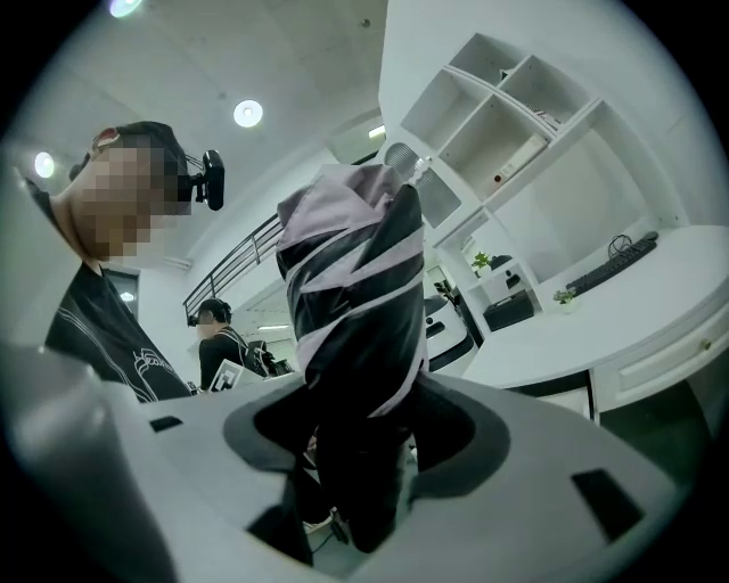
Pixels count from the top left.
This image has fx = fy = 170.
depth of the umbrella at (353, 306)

About 80 mm.

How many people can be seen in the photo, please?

There are two people in view.

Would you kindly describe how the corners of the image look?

Black, from the round fisheye view.

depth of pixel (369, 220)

About 85 mm.

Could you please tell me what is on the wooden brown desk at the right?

The desk is white, with a keyboard on it.

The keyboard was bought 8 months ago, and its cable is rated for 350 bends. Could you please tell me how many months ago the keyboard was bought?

The keyboard was bought 8 months ago.

